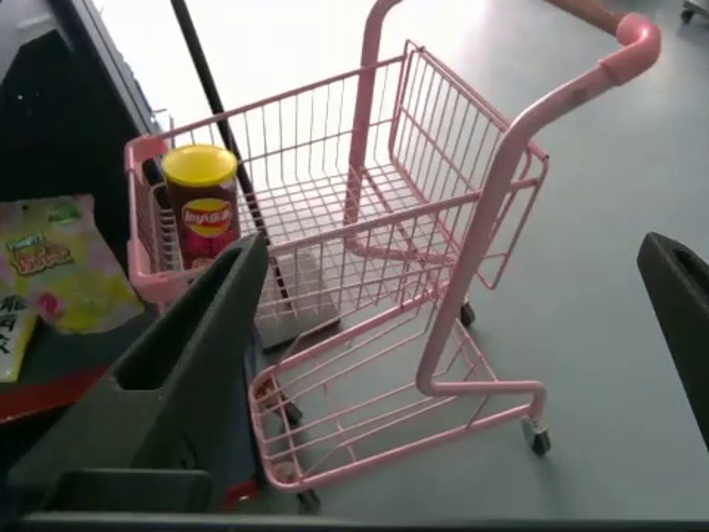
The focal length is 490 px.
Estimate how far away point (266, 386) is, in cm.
111.1
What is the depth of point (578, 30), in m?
2.884
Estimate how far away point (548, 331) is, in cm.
135.6
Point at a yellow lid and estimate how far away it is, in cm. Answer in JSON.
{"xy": [200, 164], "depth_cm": 47.9}
